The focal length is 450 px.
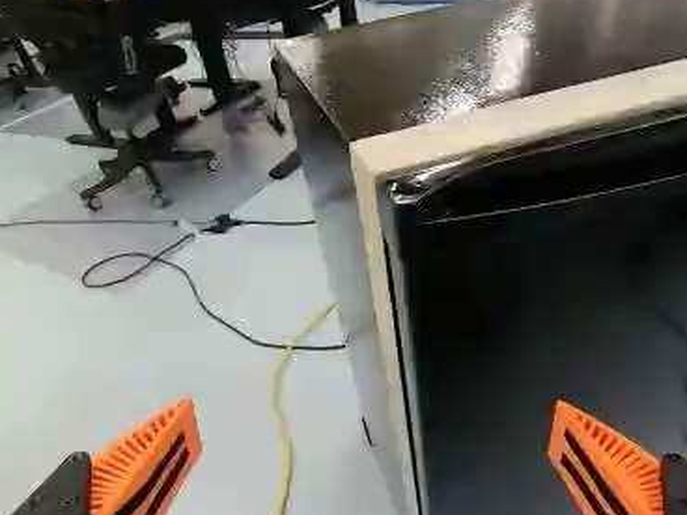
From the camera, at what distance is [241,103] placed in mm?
3432

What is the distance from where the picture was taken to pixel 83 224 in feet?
7.13

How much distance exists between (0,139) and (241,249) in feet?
9.60

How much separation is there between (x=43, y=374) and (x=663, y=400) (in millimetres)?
1574

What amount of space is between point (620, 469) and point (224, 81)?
363.9 cm

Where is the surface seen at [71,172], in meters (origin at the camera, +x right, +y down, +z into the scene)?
(-1.557, -0.470, 2.759)

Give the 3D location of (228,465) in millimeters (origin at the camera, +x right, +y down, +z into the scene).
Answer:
(-267, 483, 994)

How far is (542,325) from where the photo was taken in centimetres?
29.3

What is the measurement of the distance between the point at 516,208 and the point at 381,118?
116mm

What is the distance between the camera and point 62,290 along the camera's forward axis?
1746 millimetres

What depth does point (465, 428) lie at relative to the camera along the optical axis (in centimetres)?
34.2

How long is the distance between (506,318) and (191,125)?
3177 mm

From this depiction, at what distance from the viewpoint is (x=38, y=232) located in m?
2.19

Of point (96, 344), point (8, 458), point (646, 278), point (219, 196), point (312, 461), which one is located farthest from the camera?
point (219, 196)

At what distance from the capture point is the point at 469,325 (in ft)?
0.91

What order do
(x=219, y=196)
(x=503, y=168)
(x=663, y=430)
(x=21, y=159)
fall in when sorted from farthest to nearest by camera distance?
1. (x=21, y=159)
2. (x=219, y=196)
3. (x=663, y=430)
4. (x=503, y=168)

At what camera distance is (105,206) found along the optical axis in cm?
230.7

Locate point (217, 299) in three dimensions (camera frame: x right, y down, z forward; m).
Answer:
(-0.424, 0.149, 1.534)

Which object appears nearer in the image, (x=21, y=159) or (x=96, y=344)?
(x=96, y=344)

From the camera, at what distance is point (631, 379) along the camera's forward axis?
1.201ft

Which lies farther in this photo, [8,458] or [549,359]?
[8,458]

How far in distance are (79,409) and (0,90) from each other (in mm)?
4854

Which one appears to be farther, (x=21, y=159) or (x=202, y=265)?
(x=21, y=159)
